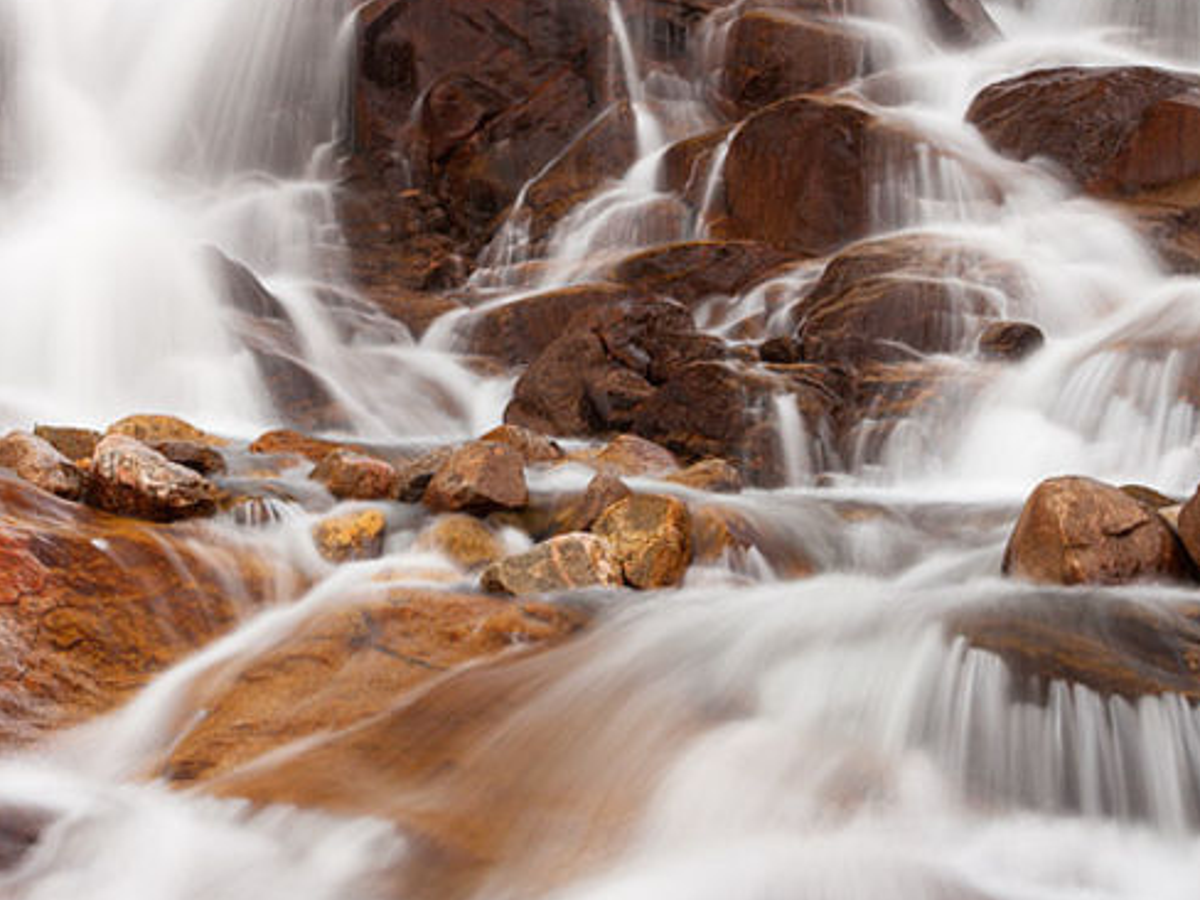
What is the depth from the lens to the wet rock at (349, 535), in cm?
599.6
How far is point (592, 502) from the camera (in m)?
6.20
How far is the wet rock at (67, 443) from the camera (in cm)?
712.5
